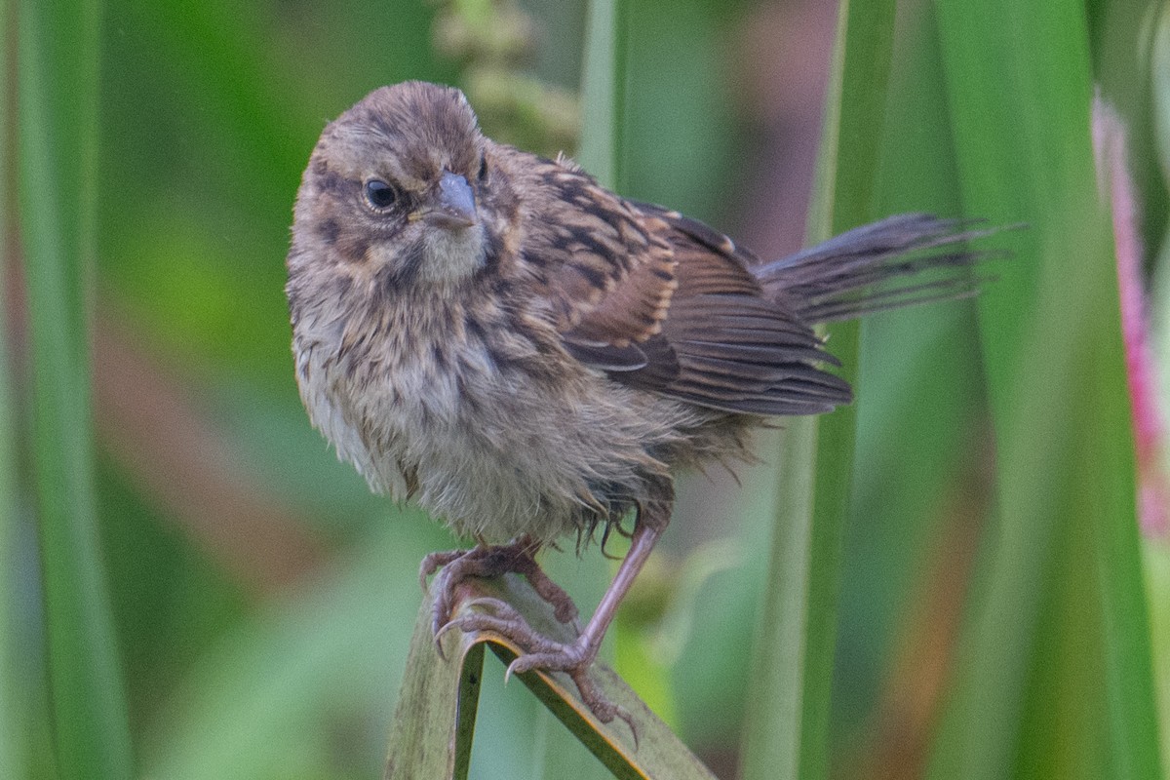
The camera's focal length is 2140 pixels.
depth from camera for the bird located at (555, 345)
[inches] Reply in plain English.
Looks like 13.7 inches.

